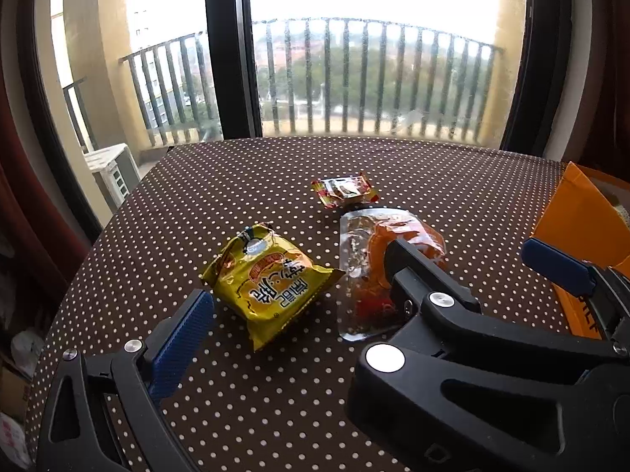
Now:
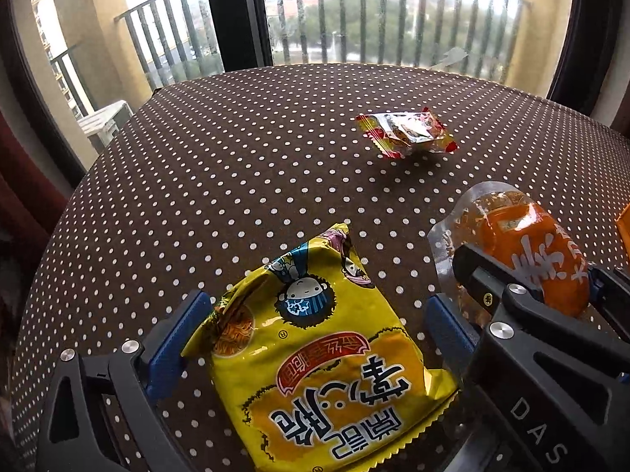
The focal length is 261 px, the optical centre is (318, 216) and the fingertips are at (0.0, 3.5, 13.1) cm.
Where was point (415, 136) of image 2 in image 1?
[348, 193]
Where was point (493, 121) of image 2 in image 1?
[420, 175]
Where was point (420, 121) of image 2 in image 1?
[353, 183]
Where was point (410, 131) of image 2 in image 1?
[345, 190]
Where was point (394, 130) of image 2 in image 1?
[334, 190]
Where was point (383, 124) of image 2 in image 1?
[327, 187]
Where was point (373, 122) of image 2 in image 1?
[322, 186]
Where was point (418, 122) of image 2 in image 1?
[352, 183]
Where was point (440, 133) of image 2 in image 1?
[366, 190]
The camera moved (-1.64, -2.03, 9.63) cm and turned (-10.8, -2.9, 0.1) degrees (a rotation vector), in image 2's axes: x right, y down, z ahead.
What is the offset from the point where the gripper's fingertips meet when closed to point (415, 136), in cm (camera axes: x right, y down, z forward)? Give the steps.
In image 1: (348, 193)
Lens distortion: too large to triangulate
Depth ≈ 13.6 cm
Right of the camera ≈ 5.5 cm
Down from the camera ≈ -4.5 cm
From the fingertips = (right, down, depth) − fingertips = (5.5, -4.5, 13.6) − (0.0, 3.5, 13.1) = (5.5, -8.0, 0.5) cm
Between the fingers? no
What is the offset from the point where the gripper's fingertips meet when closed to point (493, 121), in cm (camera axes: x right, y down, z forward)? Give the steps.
In image 1: (420, 175)
Lens distortion: too large to triangulate
Depth ≈ 18.1 cm
Right of the camera ≈ 15.4 cm
Down from the camera ≈ -8.5 cm
From the fingertips = (right, down, depth) − fingertips = (15.4, -8.5, 18.1) − (0.0, 3.5, 13.1) = (15.4, -12.0, 5.0) cm
Between the fingers? no
